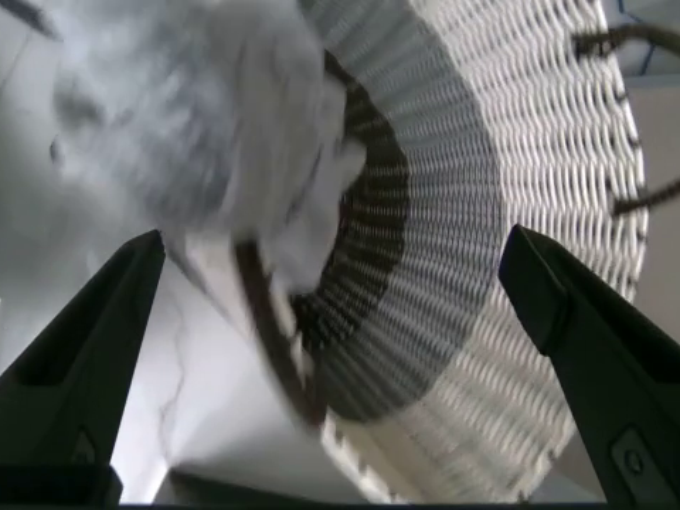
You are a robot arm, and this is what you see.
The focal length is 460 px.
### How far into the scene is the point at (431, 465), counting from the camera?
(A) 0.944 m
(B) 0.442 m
B

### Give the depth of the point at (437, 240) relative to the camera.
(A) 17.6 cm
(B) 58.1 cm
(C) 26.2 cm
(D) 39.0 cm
B

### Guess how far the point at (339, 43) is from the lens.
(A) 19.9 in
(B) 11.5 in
A

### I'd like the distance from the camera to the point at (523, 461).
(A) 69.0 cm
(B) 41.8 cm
B

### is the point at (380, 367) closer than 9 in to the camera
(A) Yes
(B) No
B

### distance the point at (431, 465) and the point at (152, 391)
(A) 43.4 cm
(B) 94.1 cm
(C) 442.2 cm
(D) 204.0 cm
A

